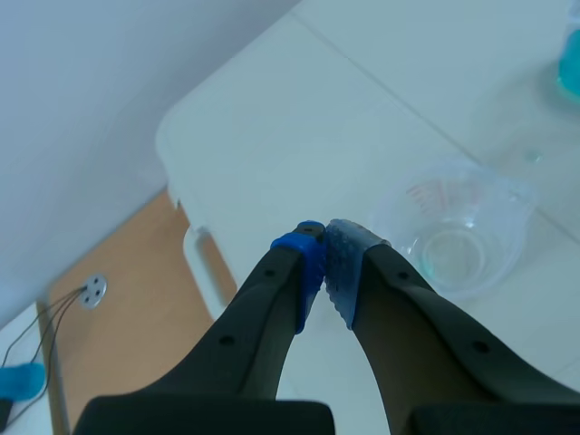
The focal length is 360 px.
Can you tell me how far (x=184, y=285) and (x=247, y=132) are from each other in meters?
0.361

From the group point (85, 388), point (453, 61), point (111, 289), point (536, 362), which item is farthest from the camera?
point (111, 289)

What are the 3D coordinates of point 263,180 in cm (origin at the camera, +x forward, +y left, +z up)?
(41.6, 3.5, 5.1)

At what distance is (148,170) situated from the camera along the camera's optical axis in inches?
29.78

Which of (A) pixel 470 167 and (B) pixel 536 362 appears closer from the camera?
(B) pixel 536 362

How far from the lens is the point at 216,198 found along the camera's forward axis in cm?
43.1

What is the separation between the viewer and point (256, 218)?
1.301 feet

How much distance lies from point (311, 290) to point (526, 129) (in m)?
0.312

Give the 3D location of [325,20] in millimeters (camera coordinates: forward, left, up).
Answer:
(488, -45, 282)

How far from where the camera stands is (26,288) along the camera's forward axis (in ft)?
2.635

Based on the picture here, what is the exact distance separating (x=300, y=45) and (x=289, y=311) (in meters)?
0.471

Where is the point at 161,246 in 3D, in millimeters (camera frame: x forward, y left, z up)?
(747, 276, -45)

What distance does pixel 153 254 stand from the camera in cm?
74.6

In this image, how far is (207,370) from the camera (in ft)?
0.204

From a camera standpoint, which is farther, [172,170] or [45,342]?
[45,342]

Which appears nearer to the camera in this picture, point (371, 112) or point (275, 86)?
point (371, 112)

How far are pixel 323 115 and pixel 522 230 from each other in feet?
0.791

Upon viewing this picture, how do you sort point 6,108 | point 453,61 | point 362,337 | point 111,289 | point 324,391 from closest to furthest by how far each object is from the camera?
1. point 362,337
2. point 324,391
3. point 453,61
4. point 6,108
5. point 111,289

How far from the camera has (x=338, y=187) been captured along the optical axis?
37.4cm

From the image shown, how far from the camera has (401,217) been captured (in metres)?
0.335

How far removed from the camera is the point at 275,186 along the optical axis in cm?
40.6

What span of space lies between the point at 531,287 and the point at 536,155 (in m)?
0.120

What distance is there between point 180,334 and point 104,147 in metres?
0.381
